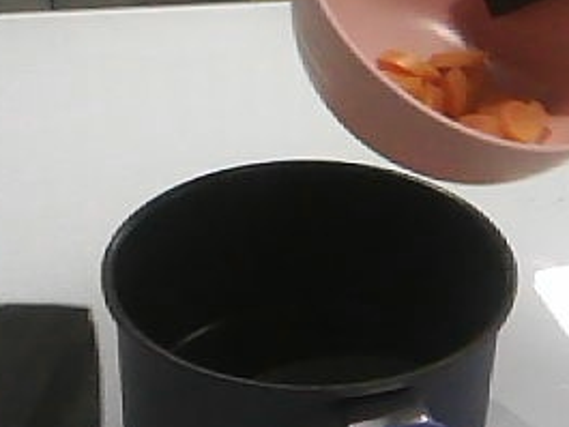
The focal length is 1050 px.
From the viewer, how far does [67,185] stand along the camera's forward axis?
2.166 feet

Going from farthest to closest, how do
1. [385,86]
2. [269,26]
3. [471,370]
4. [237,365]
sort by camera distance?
[269,26] → [237,365] → [471,370] → [385,86]

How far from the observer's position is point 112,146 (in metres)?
0.704

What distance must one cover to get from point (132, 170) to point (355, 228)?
0.216 metres

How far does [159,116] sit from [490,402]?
0.351 metres

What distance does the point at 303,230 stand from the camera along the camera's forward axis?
1.708ft

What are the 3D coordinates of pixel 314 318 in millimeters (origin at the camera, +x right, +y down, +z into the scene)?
(15, 53, 537)

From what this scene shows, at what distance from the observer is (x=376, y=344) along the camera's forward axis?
520mm

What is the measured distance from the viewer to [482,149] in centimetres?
32.2

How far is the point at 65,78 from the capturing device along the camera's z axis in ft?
2.599

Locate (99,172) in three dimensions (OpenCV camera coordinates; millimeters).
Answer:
(-114, -26, 676)

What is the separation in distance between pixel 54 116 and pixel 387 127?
1.496ft

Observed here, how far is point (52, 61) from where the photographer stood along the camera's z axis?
818 mm

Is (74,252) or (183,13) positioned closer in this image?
(74,252)

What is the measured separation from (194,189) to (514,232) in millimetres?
213

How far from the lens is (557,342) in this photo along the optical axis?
525mm

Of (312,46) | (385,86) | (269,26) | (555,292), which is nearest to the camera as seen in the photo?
(385,86)

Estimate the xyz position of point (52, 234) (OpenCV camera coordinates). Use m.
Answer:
(-0.128, 0.011, 0.613)

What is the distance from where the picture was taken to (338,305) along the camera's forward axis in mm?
535

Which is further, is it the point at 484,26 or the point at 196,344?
the point at 196,344

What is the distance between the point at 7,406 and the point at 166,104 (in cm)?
66.9

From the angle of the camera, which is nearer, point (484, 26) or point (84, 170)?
point (484, 26)

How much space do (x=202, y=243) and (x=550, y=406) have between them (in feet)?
0.594
